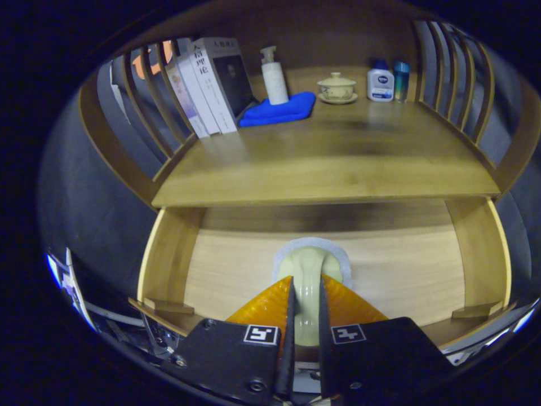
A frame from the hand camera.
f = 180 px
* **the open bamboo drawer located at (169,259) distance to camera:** 264 mm
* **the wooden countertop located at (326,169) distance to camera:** 193 mm
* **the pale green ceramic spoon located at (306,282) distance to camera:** 117 mm
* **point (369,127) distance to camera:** 232 mm
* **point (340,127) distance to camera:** 247 mm
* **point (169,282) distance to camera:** 251 mm
